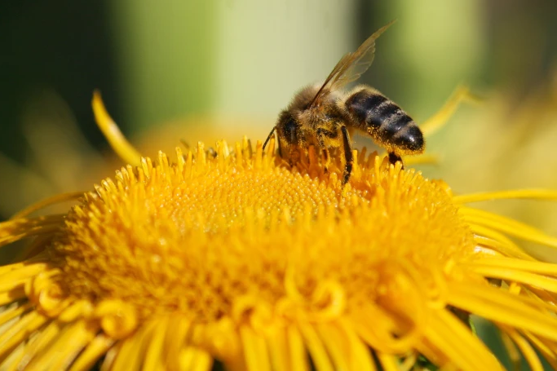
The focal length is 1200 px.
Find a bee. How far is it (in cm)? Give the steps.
Pixel: (347, 115)
Endpoints: (273, 126), (408, 115)
Apparent size = sqrt((408 - 273)^2 + (126 - 115)^2) = 135 px
Actual size: about 1.3 cm
Depth = focal length * actual size / apparent size = 1200 * 1.3 / 135 = 11.6 cm
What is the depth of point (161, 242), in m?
0.09
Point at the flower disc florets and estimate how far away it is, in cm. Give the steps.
Pixel: (263, 240)
Endpoints: (54, 243), (471, 236)
Apparent size = sqrt((471 - 54)^2 + (243 - 236)^2) = 417 px
Actual size: about 3.3 cm
Depth = focal length * actual size / apparent size = 1200 * 3.3 / 417 = 9.5 cm
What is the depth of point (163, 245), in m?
0.09
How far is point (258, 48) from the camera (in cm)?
16.5
